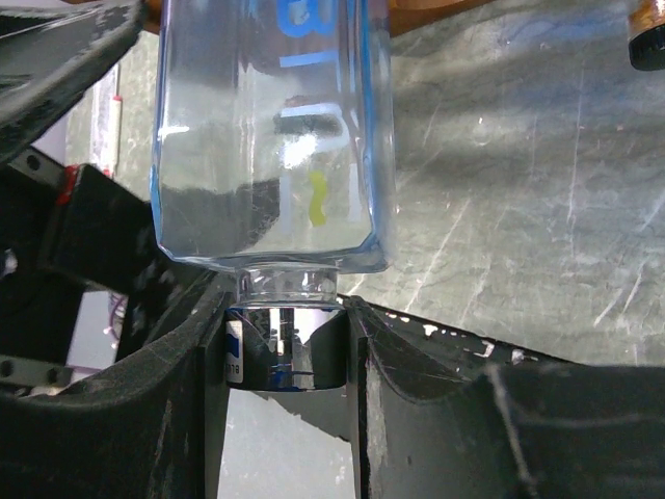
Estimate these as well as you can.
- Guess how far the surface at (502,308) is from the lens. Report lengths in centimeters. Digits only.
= 28.5
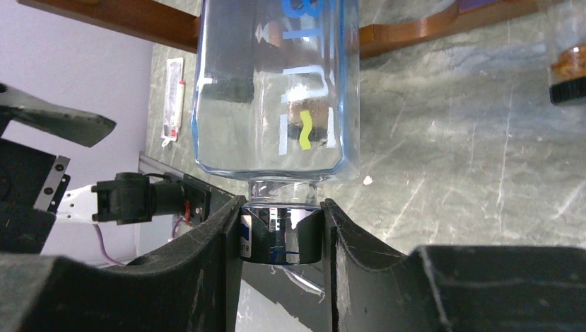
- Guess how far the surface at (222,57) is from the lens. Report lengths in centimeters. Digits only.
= 11.7
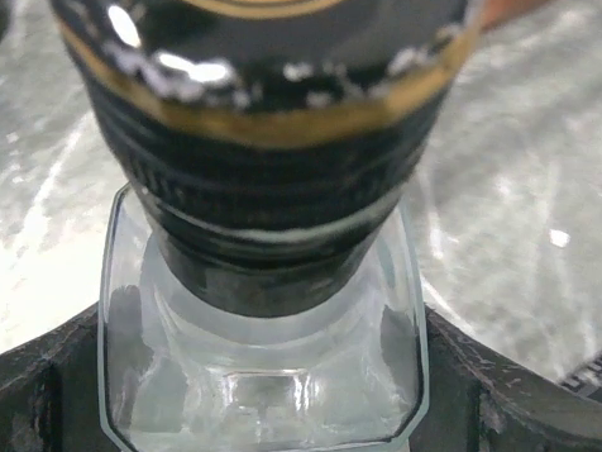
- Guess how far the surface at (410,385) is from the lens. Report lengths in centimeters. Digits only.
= 11.6
